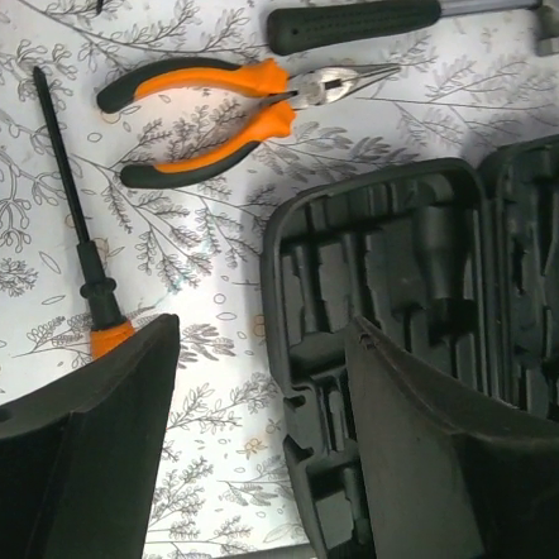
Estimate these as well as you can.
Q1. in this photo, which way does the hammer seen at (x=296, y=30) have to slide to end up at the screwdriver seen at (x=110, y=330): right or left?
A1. left

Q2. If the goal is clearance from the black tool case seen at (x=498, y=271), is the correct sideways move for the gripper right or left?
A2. left

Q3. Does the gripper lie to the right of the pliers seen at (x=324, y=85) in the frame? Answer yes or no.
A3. no

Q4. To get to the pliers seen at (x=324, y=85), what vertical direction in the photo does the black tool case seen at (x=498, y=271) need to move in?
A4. up

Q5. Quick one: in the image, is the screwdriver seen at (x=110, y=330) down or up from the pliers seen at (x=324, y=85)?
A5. down

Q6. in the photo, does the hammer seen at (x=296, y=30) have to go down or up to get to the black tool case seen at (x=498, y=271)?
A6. down

